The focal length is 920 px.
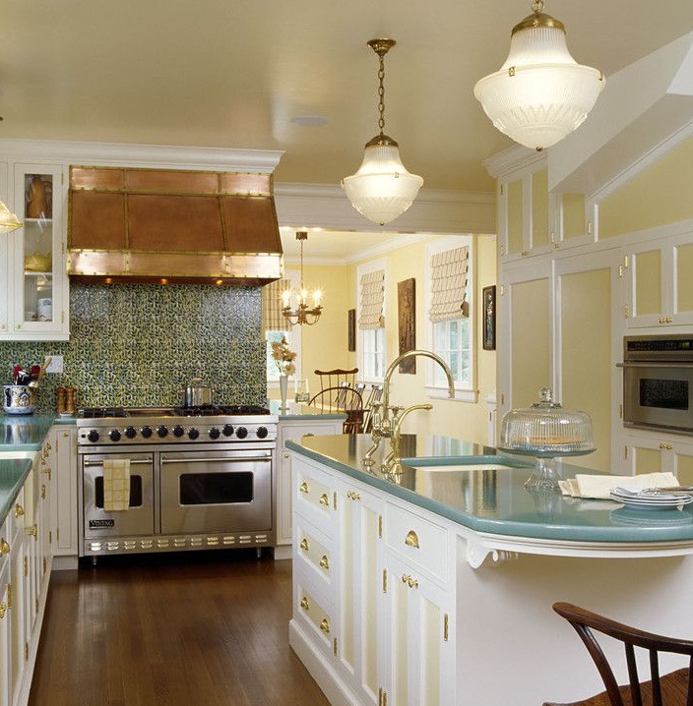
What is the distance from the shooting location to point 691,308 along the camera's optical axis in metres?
4.45

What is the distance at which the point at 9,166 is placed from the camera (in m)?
5.80

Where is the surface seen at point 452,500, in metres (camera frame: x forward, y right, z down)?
(2.39, 0.27, 0.38)

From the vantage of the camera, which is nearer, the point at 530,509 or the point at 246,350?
the point at 530,509

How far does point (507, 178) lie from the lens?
253 inches

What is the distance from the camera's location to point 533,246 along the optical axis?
6070mm

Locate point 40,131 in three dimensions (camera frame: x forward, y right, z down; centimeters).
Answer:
(559, -188, -137)

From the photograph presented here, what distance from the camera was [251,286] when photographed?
257 inches

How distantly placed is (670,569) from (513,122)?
1.33 m

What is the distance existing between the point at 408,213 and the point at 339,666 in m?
4.67

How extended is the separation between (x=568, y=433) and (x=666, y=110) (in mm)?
2445

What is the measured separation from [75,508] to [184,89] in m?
2.63

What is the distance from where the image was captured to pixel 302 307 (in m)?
10.0

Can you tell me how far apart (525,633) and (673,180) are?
2.94 metres

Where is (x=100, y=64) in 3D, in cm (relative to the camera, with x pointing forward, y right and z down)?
(433, -117, -137)

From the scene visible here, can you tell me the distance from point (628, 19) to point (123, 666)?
3449 millimetres

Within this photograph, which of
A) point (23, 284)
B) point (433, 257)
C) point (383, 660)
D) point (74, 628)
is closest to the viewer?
point (383, 660)

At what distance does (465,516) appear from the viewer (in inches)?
85.6

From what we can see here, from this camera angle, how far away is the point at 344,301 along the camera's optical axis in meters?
12.8

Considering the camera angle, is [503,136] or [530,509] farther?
[503,136]

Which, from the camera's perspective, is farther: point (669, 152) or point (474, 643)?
point (669, 152)

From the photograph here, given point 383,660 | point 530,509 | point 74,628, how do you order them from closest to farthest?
point 530,509 < point 383,660 < point 74,628

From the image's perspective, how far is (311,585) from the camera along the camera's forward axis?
386cm
